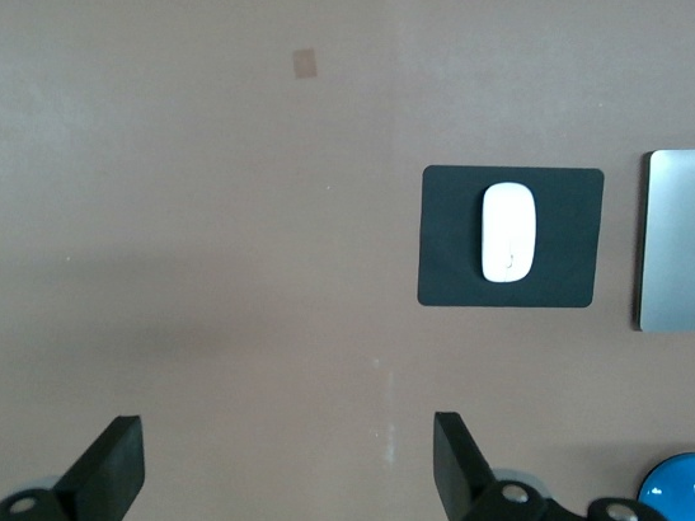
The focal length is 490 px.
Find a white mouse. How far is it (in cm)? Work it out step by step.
Position in the image: (508, 209)
Edges: (508, 182), (508, 281)
Apparent size = 281 - 182 = 99 px
True size: about 11.1 cm
Distance = focal length * true size / apparent size = 490 * 11.1 / 99 = 54.9 cm
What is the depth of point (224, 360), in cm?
58.0
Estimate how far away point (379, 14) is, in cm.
52.6
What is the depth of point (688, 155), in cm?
54.5
